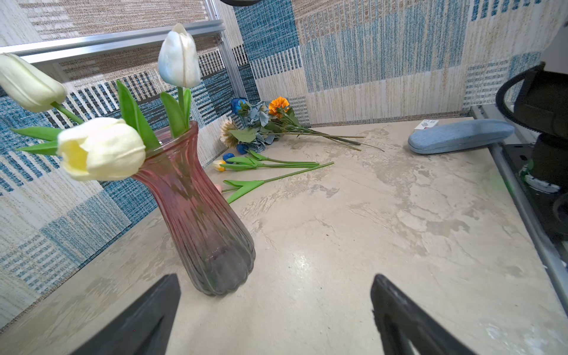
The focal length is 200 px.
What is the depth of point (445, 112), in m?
0.542
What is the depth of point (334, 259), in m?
0.284
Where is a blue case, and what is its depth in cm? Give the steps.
Location: (470, 133)
Edges: (459, 122), (464, 149)
Size in the image = √((464 − 459)² + (149 − 122)²) = 27 px
Physical size ≈ 5.2 cm
Depth = focal length × physical size / size in the image = 200 × 5.2 / 27 = 38.5 cm
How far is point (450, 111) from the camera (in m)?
0.535
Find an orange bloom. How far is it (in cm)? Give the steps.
Location: (281, 102)
Edges: (269, 113), (287, 100)
Size in the image = √((287 − 269)² + (113 − 100)²) = 22 px
Physical size ≈ 7.3 cm
Depth = focal length × physical size / size in the image = 200 × 7.3 / 22 = 66.4 cm
